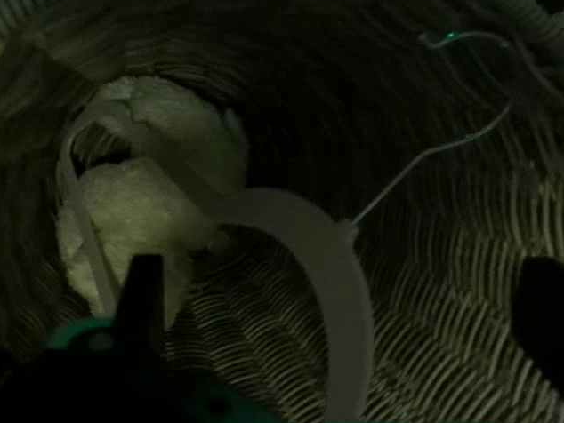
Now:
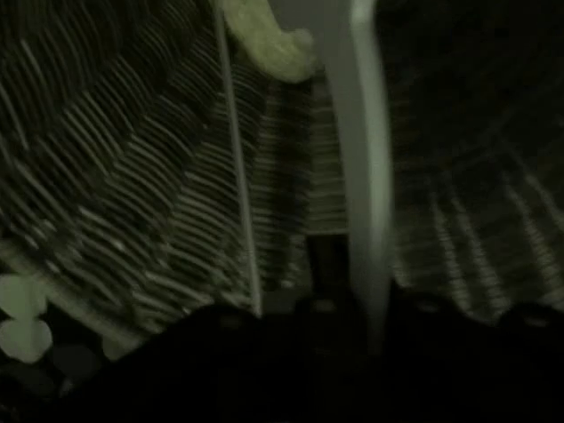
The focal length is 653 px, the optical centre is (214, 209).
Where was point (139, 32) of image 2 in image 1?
[18, 313]
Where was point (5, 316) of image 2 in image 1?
out of view
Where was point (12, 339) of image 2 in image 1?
out of view
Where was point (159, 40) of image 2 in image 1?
[33, 316]
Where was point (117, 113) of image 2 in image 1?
hidden
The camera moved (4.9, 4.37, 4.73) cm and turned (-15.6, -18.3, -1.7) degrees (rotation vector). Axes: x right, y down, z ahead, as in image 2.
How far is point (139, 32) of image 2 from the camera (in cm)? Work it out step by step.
Same point in image 1: (18, 313)
Lens distortion: small
With the camera's turn undone = (18, 313) rotated by (15.6, 18.3, 1.7) degrees = (234, 129)
Shift in y = 129 - 32 = 97 px
Pixels from centre = 129 - 209 = -80 px
Depth = (focal length * move down - pixels from centre * move ahead) / shift = (653 * 4.37 - (-80) * 4.73) / 97 = (2853.61 - (-378.4)) / 97 = 3232.01 / 97 = 33.3 cm
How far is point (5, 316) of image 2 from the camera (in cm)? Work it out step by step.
Same point in image 1: out of view, so can't triangulate
Depth: about 63.5 cm
